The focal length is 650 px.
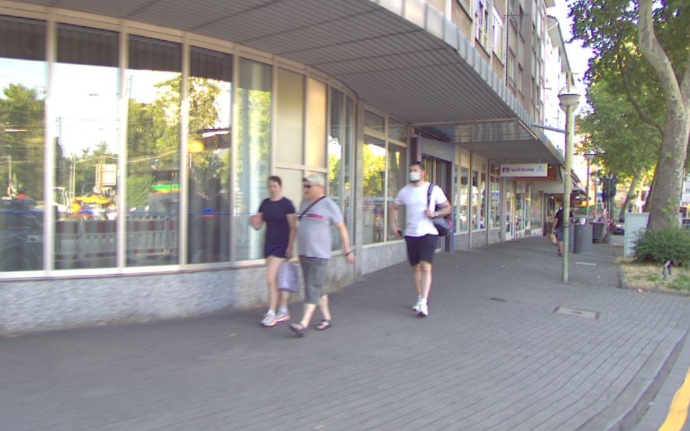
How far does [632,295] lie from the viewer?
12.2 metres

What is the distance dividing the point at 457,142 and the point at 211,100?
13086 millimetres

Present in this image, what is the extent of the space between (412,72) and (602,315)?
13.6ft

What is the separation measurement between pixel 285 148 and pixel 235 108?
1031 millimetres

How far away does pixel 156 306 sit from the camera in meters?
6.78

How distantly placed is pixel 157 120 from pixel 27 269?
2.07 m

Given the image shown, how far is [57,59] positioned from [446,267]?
912 cm

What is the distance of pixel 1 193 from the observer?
6.01m

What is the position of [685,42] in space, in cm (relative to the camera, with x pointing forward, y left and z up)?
(2069, -987, 489)

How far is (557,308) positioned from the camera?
980cm

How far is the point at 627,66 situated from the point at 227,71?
27901mm

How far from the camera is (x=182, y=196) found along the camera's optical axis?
697 cm

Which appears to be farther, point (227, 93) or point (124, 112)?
point (227, 93)

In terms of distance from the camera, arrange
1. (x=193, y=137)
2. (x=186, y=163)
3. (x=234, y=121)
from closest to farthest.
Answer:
(x=186, y=163) → (x=193, y=137) → (x=234, y=121)

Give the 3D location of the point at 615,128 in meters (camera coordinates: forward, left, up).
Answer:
(68.92, -26.41, 8.29)

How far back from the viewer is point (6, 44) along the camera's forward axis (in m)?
6.04

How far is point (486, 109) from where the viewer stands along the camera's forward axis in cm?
1335

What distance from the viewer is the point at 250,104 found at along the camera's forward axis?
803 centimetres

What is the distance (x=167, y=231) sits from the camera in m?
7.21

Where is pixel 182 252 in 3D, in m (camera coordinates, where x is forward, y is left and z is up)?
(6.95, 1.77, -0.39)

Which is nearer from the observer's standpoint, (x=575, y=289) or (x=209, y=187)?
(x=209, y=187)

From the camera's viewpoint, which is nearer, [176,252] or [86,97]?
[86,97]

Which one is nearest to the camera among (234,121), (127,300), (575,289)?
(127,300)
